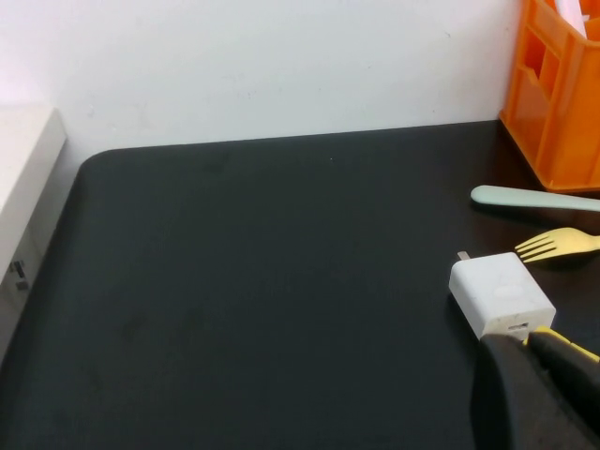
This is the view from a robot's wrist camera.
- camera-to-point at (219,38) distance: 50 cm.
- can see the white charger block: Yes.
